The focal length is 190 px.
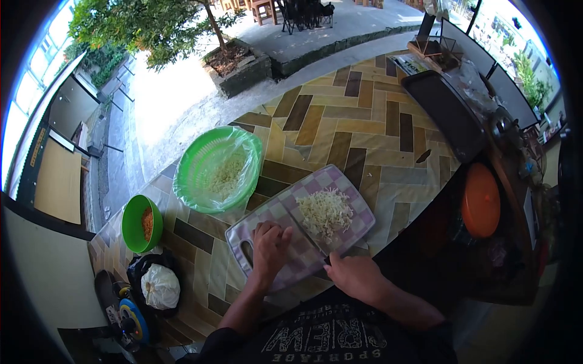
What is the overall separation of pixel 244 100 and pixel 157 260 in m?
1.976

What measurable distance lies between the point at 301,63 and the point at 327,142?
7.140 feet

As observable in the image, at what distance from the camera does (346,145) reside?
538mm

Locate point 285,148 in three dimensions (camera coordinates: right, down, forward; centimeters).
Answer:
(-1.4, -8.7, 55.7)

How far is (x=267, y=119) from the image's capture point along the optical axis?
60.6 cm

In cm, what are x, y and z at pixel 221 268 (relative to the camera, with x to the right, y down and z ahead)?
(-18.4, 24.9, 44.2)

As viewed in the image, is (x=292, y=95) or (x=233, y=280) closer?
(x=233, y=280)

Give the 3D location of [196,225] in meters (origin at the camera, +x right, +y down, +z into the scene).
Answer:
(-0.279, 0.145, 0.497)

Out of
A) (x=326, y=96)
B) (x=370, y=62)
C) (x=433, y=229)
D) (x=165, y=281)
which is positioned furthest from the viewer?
(x=433, y=229)

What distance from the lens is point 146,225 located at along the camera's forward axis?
482mm

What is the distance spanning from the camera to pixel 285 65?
2.151m

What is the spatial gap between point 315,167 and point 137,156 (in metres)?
3.551

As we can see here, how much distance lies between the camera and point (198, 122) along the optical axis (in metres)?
2.049

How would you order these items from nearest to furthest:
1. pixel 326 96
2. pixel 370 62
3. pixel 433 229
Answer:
pixel 326 96 < pixel 370 62 < pixel 433 229

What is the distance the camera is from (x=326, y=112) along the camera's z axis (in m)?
0.589

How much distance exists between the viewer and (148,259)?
1.365 feet

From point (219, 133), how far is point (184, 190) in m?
0.173

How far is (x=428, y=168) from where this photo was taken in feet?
1.578

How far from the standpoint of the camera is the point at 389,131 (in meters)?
0.539

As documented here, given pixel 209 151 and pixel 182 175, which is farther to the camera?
pixel 209 151

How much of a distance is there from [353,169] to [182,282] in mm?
602

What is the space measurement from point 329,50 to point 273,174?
8.487ft

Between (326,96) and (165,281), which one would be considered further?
(326,96)
